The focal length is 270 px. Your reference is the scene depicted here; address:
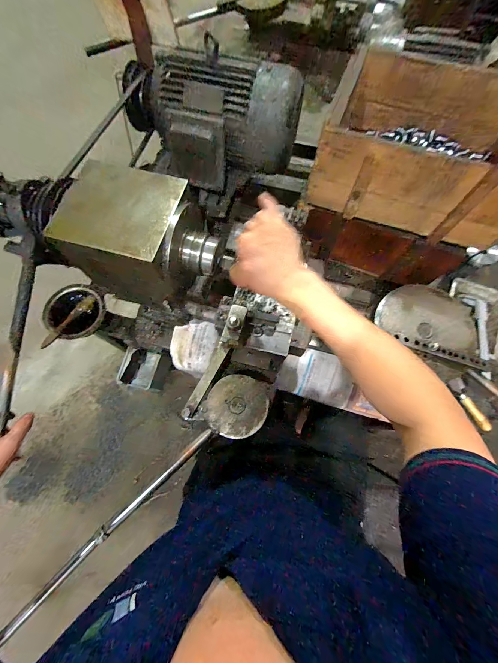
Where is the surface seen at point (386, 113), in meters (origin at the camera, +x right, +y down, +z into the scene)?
(0.289, -0.458, 0.576)

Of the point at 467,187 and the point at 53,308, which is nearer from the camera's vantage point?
the point at 467,187

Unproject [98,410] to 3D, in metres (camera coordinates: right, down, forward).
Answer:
(-0.708, 0.374, 1.294)

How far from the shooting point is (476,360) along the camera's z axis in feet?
1.611

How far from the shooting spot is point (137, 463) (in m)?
1.273

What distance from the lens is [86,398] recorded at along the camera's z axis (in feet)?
4.346

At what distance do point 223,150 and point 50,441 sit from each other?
1.410 m

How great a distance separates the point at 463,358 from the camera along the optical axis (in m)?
0.494

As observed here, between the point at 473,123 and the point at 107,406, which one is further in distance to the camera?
the point at 107,406

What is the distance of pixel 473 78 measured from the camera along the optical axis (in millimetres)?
491

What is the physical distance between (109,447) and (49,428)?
29.3cm

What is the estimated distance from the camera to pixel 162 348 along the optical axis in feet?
2.242

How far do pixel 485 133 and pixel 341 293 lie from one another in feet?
1.369

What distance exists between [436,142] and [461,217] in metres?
0.210

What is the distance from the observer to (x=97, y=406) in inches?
51.52

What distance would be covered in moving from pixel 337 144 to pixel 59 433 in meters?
1.535

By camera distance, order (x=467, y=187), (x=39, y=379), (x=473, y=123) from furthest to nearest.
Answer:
(x=39, y=379), (x=473, y=123), (x=467, y=187)

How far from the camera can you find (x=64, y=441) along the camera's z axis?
4.180 feet

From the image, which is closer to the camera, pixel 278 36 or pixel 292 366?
pixel 292 366

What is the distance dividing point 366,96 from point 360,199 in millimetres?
244

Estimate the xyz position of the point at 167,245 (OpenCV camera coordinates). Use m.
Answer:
(-0.121, -0.127, 0.408)

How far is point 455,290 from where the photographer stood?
68.7cm

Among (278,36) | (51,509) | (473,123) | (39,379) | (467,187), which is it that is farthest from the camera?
(39,379)
